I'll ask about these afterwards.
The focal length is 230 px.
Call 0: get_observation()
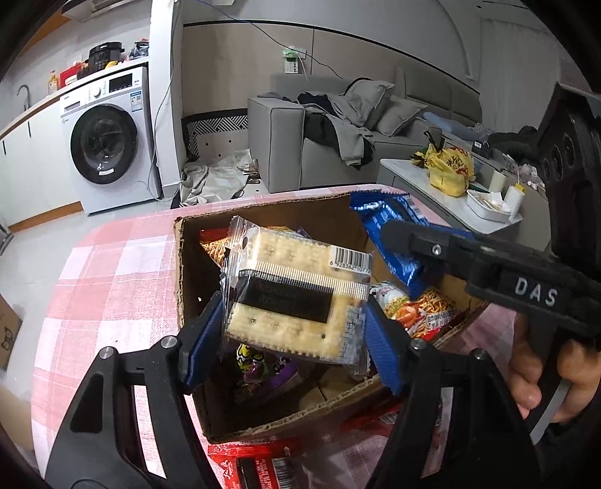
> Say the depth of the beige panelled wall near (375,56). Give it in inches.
71.7 inches
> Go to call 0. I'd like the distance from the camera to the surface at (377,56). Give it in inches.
71.9 inches
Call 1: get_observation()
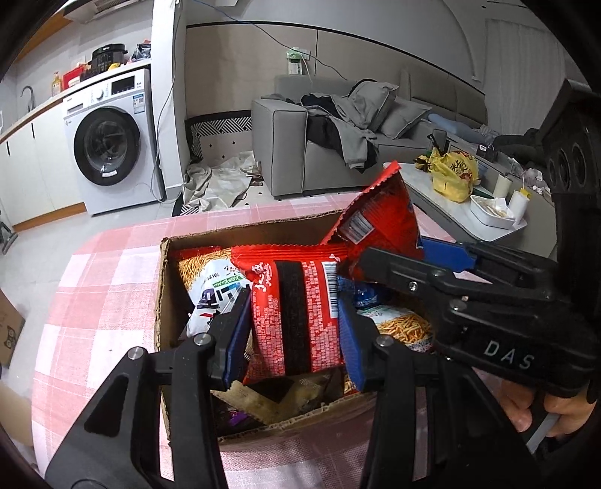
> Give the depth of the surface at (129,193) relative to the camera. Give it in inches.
47.2 inches
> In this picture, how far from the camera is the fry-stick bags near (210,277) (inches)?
5.7 inches
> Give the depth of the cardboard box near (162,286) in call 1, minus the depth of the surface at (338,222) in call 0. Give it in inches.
-3.3 inches
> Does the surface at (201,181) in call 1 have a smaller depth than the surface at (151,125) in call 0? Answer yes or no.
no
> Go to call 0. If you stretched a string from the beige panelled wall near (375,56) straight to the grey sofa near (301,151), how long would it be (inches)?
68.9 inches
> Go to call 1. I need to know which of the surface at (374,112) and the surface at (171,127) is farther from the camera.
the surface at (374,112)
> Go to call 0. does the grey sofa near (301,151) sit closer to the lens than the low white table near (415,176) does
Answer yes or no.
no
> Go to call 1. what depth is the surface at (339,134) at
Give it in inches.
49.9 inches
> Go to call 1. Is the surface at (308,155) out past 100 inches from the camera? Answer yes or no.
no
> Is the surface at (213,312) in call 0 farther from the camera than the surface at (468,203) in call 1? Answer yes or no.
no
